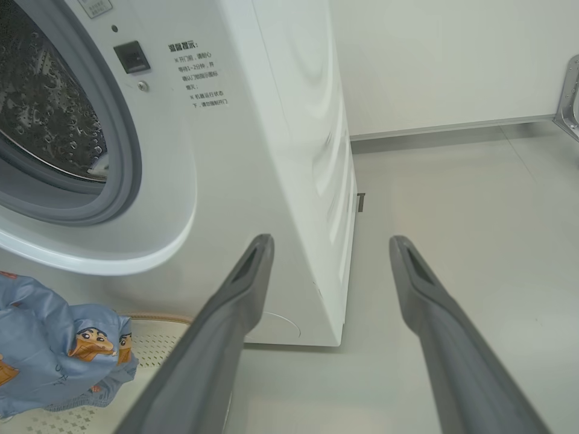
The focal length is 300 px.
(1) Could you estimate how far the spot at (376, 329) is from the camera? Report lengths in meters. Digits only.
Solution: 0.485
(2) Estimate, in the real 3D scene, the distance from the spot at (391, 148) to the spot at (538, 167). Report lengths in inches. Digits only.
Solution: 15.6
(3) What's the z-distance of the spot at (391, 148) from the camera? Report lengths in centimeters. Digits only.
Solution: 91.4
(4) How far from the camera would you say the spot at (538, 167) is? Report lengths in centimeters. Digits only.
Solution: 67.4
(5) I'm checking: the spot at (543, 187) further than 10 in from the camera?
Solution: yes
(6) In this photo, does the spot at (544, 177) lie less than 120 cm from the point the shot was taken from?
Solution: yes
